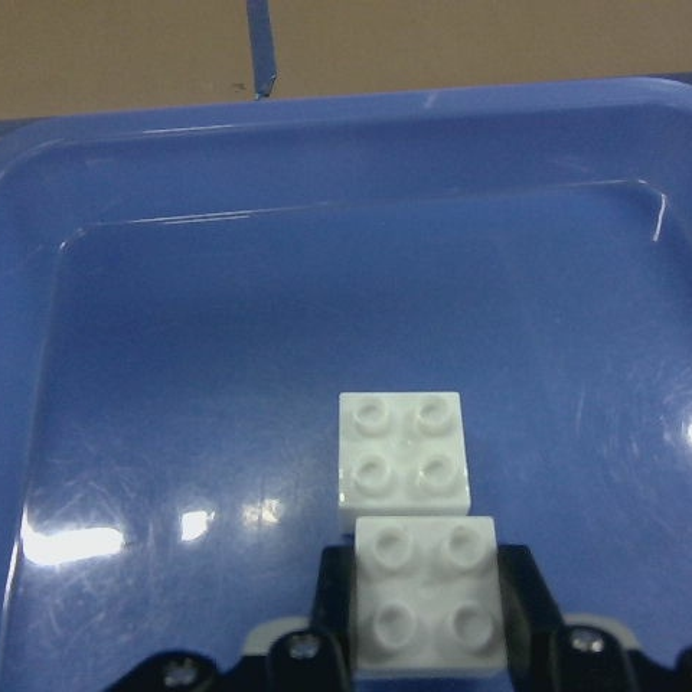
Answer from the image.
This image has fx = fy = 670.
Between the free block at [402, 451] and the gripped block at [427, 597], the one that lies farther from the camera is the free block.
